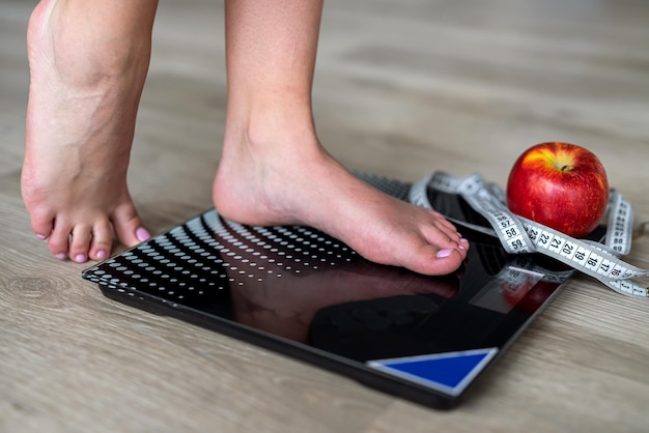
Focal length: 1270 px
Let's figure out how wide the red apple is.
about 0.080 metres
Before I go further, how long is the bathroom scale @ (343, 299)?
about 0.319 metres
